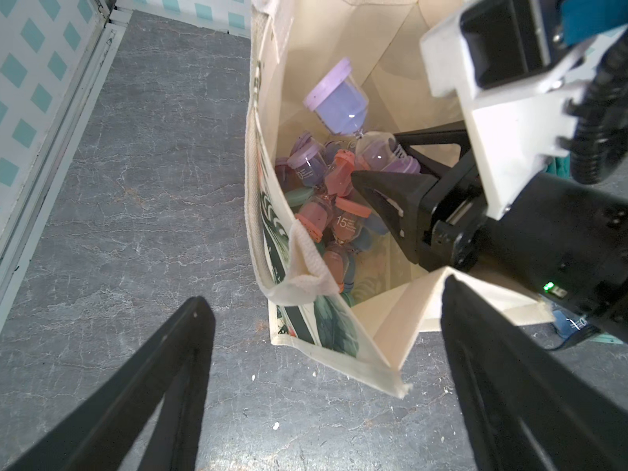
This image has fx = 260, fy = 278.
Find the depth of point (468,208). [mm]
approx. 139 millimeters
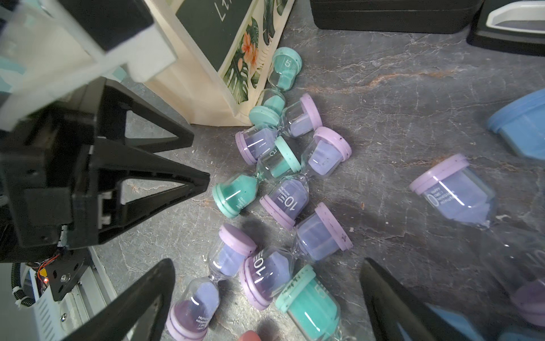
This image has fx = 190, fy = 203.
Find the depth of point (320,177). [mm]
approx. 221 millimeters
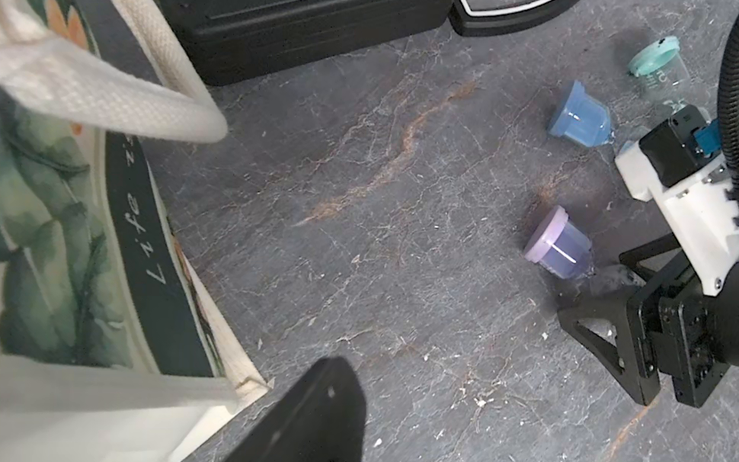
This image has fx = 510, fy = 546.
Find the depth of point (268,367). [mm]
approx. 352 millimeters
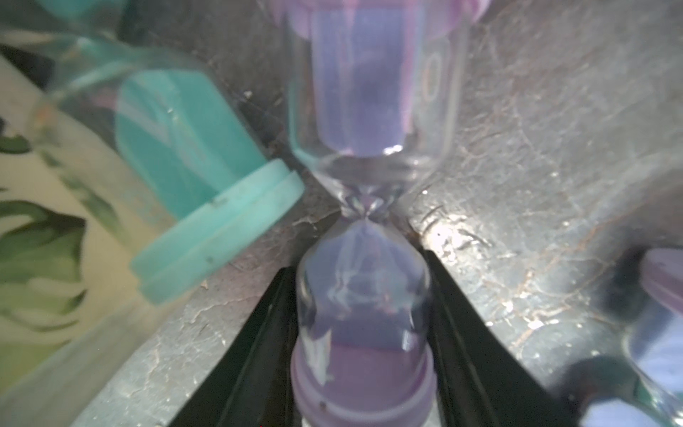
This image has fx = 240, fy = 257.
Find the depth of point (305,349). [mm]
approx. 76 millimeters
